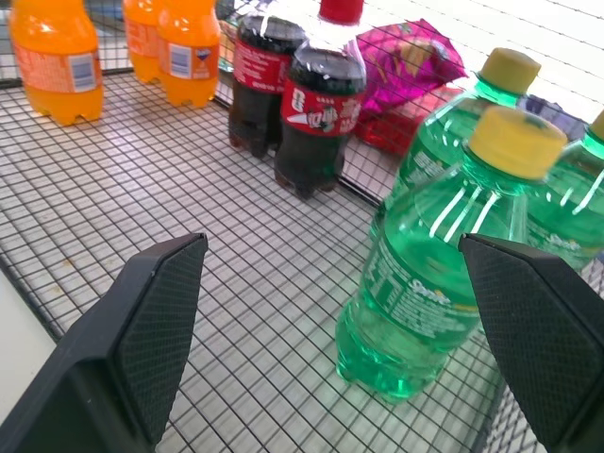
1. Less than 30 cm between the lens and pixel (360,439)?
Options: No | Yes
Yes
2. Less than 10 cm between the lens and pixel (54,232)?
Options: No | Yes
No
3. Less than 30 cm between the lens and pixel (509,197)?
Options: No | Yes
Yes
4. Less than 30 cm between the lens and pixel (375,134)?
Options: No | Yes
No
5. Less than 64 cm between the lens and pixel (288,134)?
Options: No | Yes
Yes
6. Less than 10 cm between the lens and pixel (485,414)?
Options: Yes | No
No
7. how far is it pixel (288,134) to pixel (54,232)
Options: 12.9 cm | 18.5 cm
18.5 cm
